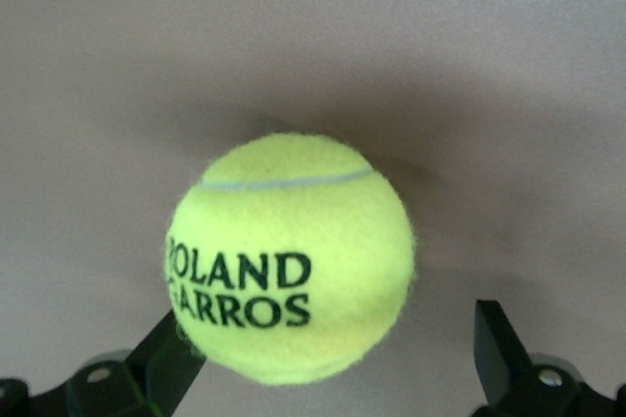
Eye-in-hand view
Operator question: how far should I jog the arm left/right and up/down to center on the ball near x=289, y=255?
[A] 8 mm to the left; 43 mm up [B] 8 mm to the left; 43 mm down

A

